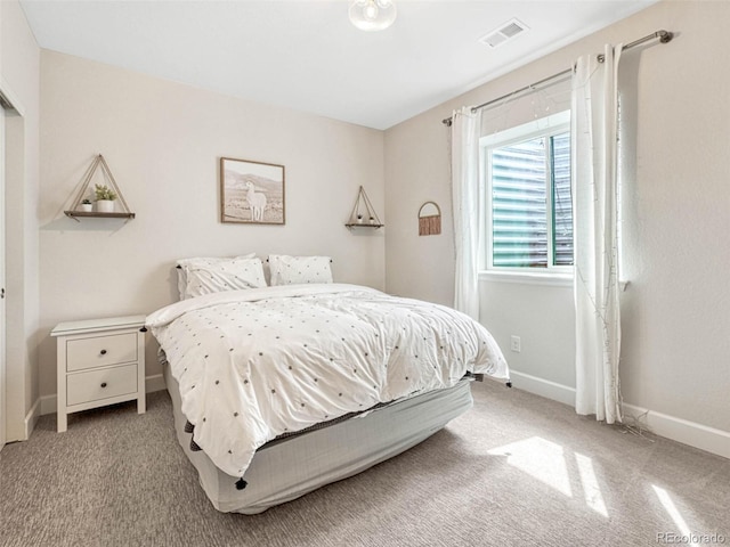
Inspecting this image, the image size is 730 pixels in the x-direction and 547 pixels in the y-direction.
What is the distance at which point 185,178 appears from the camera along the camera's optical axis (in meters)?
3.08

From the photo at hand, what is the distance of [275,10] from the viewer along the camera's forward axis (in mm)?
2162

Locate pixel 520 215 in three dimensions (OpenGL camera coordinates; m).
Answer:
(1.31, 0.49, -3.07)

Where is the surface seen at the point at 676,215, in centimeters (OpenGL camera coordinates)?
(176, 32, -205)

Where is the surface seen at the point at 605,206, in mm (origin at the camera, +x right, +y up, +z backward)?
(1467, 408, -2227)

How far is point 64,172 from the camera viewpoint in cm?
261

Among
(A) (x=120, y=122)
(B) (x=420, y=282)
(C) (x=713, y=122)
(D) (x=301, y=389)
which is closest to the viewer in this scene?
(D) (x=301, y=389)

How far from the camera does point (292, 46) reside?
2529 mm

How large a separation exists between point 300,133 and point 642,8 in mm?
2759

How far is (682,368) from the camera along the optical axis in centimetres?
206

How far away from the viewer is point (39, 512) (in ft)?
4.97

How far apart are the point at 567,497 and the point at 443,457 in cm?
57

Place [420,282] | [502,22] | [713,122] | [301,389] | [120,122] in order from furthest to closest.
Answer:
[420,282]
[120,122]
[502,22]
[713,122]
[301,389]

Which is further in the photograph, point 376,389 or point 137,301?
point 137,301

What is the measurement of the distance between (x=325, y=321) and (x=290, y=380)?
405 millimetres

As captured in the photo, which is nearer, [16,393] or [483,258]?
[16,393]

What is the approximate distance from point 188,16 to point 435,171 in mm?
2302

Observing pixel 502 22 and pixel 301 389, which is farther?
pixel 502 22

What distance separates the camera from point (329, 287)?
290 cm

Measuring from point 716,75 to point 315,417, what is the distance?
2632mm

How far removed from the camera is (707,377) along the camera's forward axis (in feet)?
6.46

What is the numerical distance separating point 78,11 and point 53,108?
746 millimetres

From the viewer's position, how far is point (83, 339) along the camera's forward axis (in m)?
2.33
